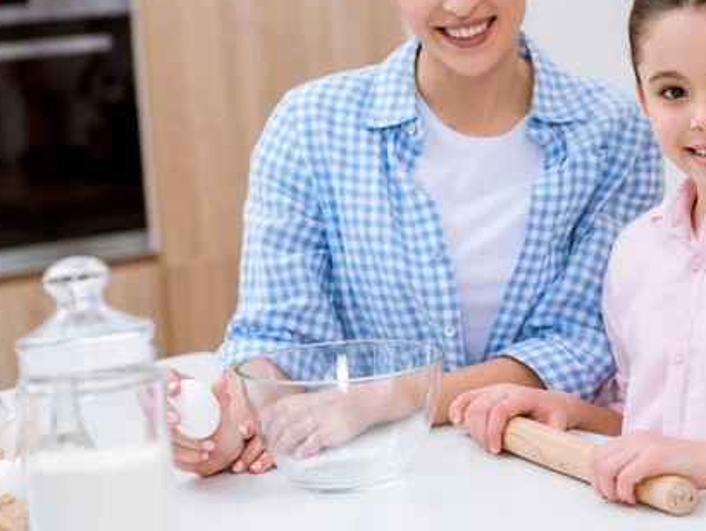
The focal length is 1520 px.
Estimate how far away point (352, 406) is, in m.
1.355
